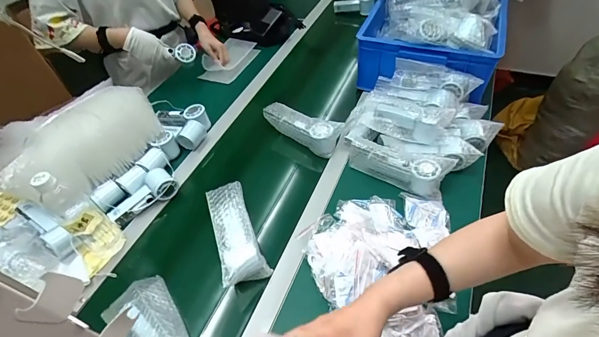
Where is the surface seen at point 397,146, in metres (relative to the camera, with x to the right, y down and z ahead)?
(0.224, -0.049, 0.755)

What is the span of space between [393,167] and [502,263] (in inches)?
13.24

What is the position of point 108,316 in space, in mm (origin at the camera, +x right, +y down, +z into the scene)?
(-328, 254, 567)

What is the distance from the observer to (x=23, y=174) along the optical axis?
1.970 ft

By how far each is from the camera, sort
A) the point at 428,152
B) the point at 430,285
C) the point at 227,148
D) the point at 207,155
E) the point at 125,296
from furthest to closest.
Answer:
the point at 227,148
the point at 207,155
the point at 428,152
the point at 125,296
the point at 430,285

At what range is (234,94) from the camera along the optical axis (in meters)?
1.105

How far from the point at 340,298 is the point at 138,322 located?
33.5 centimetres

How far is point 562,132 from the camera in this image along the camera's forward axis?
1381 millimetres

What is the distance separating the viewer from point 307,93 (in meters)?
1.646

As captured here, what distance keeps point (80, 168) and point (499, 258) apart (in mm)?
756

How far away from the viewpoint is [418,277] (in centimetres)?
39.7

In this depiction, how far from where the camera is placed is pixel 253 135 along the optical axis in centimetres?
104.8

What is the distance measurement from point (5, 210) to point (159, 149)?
35.0cm

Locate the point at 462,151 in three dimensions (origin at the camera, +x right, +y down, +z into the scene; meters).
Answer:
(0.343, -0.037, 0.693)

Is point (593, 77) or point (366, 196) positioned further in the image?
point (593, 77)

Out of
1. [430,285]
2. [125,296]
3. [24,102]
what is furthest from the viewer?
[24,102]

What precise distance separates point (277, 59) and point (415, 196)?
2.260 ft

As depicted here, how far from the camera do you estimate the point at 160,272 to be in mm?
807

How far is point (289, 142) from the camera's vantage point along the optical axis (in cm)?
89.2

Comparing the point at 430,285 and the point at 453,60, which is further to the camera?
the point at 453,60

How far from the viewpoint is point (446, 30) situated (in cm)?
73.7

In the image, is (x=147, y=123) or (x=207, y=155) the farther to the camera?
(x=207, y=155)

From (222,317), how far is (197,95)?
0.729 m
